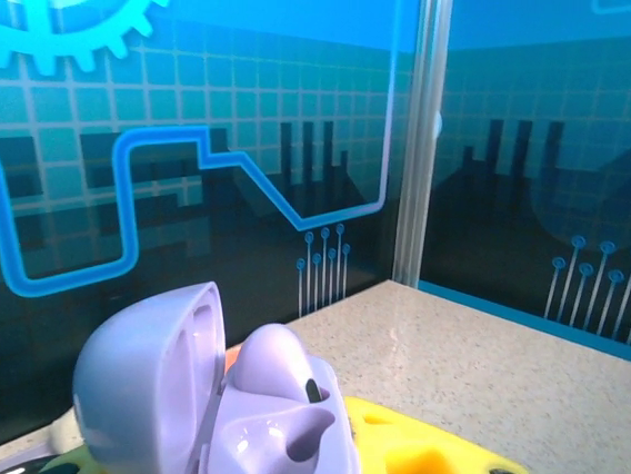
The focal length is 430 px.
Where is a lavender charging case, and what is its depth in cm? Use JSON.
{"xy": [167, 423], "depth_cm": 5.3}
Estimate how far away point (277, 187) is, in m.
0.601
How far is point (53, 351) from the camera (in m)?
0.445
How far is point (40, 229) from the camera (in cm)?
40.8
